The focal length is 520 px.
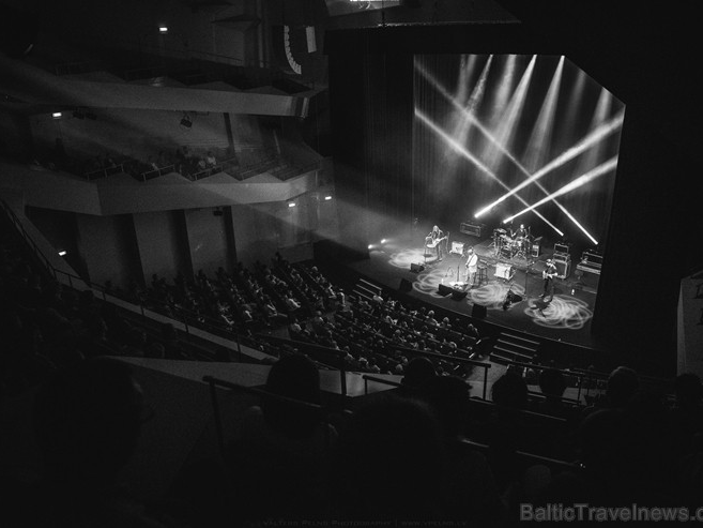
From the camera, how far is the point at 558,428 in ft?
12.2

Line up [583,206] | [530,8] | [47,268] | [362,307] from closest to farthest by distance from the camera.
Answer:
[530,8], [47,268], [362,307], [583,206]

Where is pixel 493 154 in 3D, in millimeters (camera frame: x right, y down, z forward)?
(4938, -3780, 17814)

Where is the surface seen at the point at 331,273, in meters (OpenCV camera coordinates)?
(-0.70, 0.34, 17.99)

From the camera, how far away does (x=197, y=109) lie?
612 inches

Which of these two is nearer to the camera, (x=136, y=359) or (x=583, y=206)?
(x=136, y=359)

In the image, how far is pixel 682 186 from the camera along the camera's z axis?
997 centimetres

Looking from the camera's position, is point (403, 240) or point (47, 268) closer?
point (47, 268)

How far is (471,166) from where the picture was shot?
18.4 meters

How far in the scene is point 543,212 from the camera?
57.3 feet

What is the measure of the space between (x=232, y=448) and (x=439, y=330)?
10038 millimetres

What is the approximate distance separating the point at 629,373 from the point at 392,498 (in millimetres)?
3338

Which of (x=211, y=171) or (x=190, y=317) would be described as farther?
(x=211, y=171)

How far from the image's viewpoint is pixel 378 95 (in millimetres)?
16343

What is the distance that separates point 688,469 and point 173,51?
17852mm

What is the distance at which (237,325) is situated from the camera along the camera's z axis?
1299 centimetres

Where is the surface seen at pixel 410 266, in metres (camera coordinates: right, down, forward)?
(1.94, 0.07, 16.95)

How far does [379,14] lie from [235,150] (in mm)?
7176

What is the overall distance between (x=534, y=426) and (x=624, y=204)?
8.83 m

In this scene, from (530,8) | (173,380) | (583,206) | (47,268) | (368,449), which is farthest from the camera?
(583,206)

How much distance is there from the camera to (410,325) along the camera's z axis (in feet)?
41.7

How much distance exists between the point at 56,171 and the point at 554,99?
14500 millimetres

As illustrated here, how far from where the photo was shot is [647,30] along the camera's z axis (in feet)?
16.0
